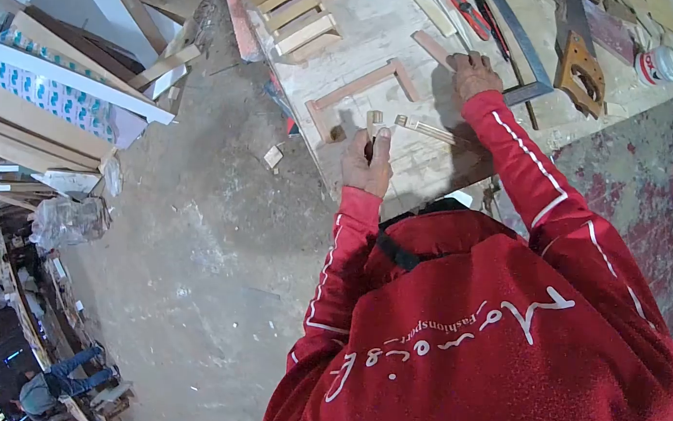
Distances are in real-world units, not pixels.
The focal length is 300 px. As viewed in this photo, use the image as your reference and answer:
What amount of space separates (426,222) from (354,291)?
18.0 centimetres

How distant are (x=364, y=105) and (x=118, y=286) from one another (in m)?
2.588

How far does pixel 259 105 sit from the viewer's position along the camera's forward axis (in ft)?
4.524

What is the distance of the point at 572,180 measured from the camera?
0.944m

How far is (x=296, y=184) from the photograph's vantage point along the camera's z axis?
1.407 metres

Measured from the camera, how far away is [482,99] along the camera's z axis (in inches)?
15.33

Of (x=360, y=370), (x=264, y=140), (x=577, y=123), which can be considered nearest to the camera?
(x=360, y=370)

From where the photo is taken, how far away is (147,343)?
1.969 m

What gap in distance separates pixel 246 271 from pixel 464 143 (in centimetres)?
133.3

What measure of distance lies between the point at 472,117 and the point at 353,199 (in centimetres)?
22.8

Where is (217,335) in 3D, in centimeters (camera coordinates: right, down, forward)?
(-79.8, 80.5, 172.4)

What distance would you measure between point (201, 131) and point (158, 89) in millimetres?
451

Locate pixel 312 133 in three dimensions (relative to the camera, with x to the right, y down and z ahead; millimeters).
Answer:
(-49, -152, 575)

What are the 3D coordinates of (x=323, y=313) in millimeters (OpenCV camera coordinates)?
(-19, 139, 389)

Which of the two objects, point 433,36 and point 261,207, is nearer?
point 433,36

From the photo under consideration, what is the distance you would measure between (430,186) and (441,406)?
436 mm

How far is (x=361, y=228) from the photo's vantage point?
0.401 meters

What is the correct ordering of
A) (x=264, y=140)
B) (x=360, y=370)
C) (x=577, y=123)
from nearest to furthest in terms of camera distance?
(x=360, y=370), (x=577, y=123), (x=264, y=140)

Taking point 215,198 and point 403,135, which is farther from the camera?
point 215,198

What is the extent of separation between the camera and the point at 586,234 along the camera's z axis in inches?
9.74

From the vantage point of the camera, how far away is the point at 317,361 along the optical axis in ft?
1.025

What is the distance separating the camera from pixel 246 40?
66.2 centimetres

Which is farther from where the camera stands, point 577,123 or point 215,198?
point 215,198
